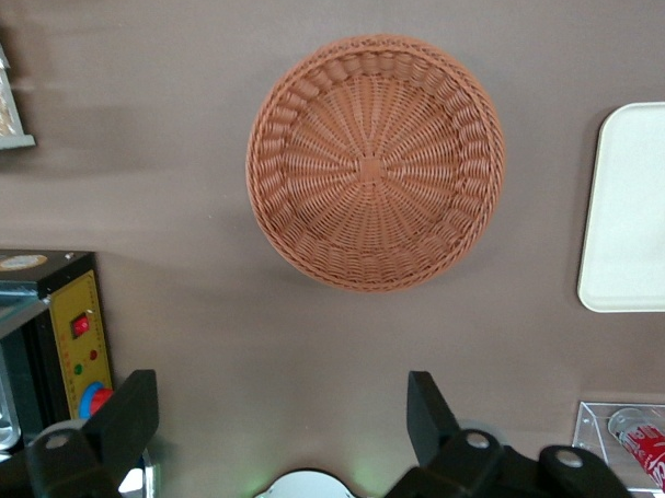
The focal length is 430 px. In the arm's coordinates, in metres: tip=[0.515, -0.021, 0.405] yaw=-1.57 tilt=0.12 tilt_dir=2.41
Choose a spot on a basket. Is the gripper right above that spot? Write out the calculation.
Basket: at (376, 158)
Spot straight below the gripper: (329, 205)
Error right in the image ≈ 0.057 m
Error up in the image ≈ 0.059 m
Image right, in the arm's axes = (cos(yaw), sin(yaw)) = (cos(-1.57), sin(-1.57)) = (0.001, -1.000)
Image up, in the arm's axes = (-sin(yaw), cos(yaw)) = (1.000, 0.001)
Move = error right × image right + error up × image up = 0.057 × (0.001, -1.000) + 0.059 × (1.000, 0.001) = (0.059, -0.057) m
Goal = tip + move = (0.515, -0.021) + (0.059, -0.057) = (0.574, -0.078) m
Length of the move = √(0.059² + (-0.057)²) = 0.082 m
Lined up (within 0.02 m)? 0.082 ≥ 0.02, so no
